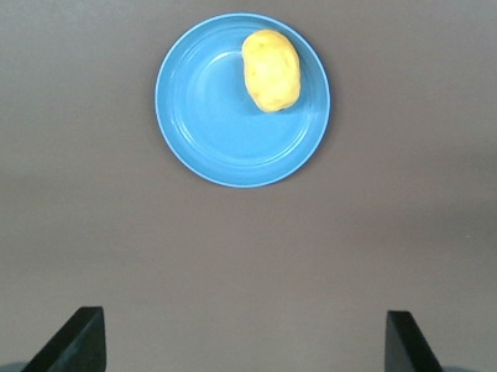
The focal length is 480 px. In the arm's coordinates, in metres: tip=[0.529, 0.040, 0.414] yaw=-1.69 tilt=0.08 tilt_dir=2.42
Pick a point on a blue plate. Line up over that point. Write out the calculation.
Blue plate: at (235, 143)
Going straight down, the gripper lands at: (283, 133)
Offset right in the image ≈ -0.058 m
Offset up in the image ≈ -0.012 m
Image right, in the arm's axes = (cos(yaw), sin(yaw)) = (cos(-1.69), sin(-1.69)) = (-0.119, -0.993)
Image up, in the arm's axes = (-sin(yaw), cos(yaw)) = (0.993, -0.119)
Move = offset right × image right + offset up × image up = -0.058 × (-0.119, -0.993) + (-0.012) × (0.993, -0.119) = (-0.005, 0.059) m
Goal = tip + move = (0.529, 0.040) + (-0.005, 0.059) = (0.524, 0.099) m
Distance to move = √((-0.005)² + 0.059²) = 0.059 m
Lined up before the move (within 0.02 m)? 0.059 ≥ 0.02, so no
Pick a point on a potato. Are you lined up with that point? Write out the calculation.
Potato: at (271, 62)
Going straight down, the gripper lands at: (283, 133)
Offset right in the image ≈ -0.010 m
Offset up in the image ≈ 0.083 m
Image right, in the arm's axes = (cos(yaw), sin(yaw)) = (cos(-1.69), sin(-1.69)) = (-0.119, -0.993)
Image up, in the arm's axes = (-sin(yaw), cos(yaw)) = (0.993, -0.119)
Move = offset right × image right + offset up × image up = -0.010 × (-0.119, -0.993) + 0.083 × (0.993, -0.119) = (0.084, 0.000) m
Goal = tip + move = (0.529, 0.040) + (0.084, 0.000) = (0.613, 0.040) m
Distance to move = √(0.084² + 0.000²) = 0.084 m
Lined up (within 0.02 m)? 0.084 ≥ 0.02, so no
